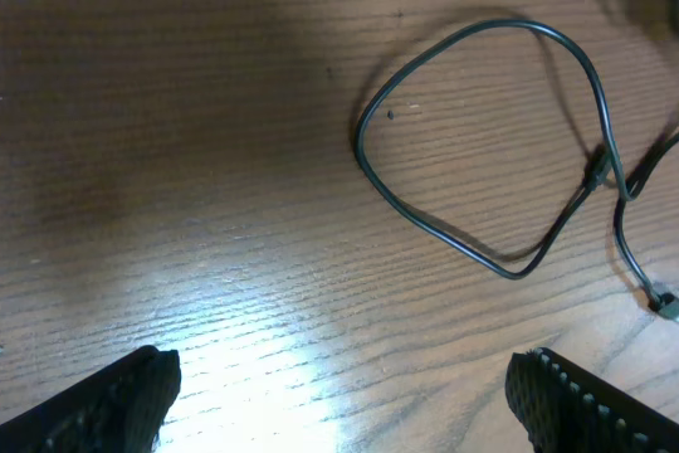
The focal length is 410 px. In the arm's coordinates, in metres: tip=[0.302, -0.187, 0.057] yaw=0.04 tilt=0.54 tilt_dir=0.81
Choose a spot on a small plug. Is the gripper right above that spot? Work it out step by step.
Small plug: pixel (672, 307)
Spot straight below the gripper: (274, 300)
Error right in the picture: about 0.242 m
Error up in the picture: about -0.027 m
Picture right, in the arm's axes = (cos(yaw), sin(yaw)) = (cos(0.04), sin(0.04)) = (0.999, 0.040)
Picture up, in the arm's axes = (-sin(yaw), cos(yaw)) = (-0.040, 0.999)
Move = error right * picture right + error up * picture up = 0.242 * (0.999, 0.040) + (-0.027) * (-0.040, 0.999) = (0.243, -0.017) m
Goal = tip + move = (0.302, -0.187) + (0.243, -0.017) = (0.545, -0.204) m
Length of the move = sqrt(0.243^2 + (-0.017)^2) = 0.244 m
Lined up (within 0.02 m)? 0.244 >= 0.02, so no
